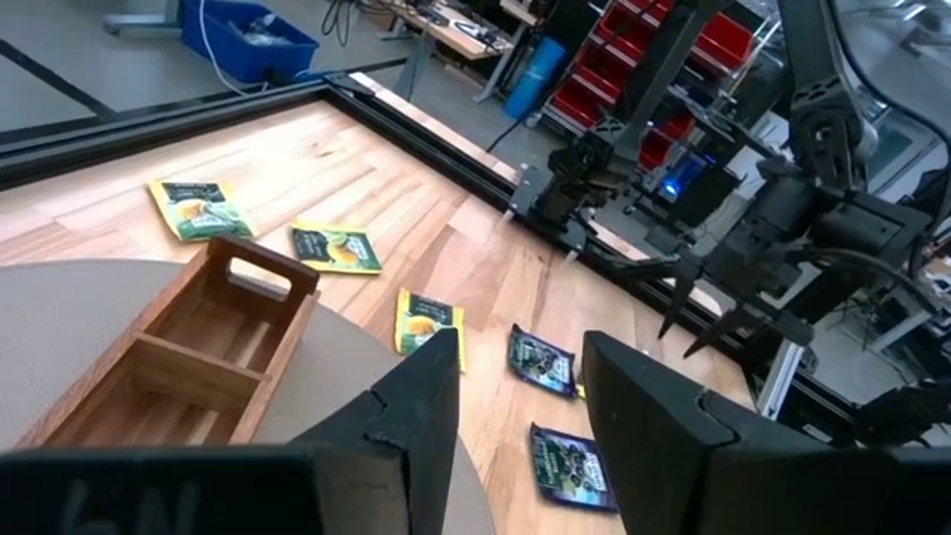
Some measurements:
claw tip to the wooden tray at pixel <177, 349> distance	21.6 cm
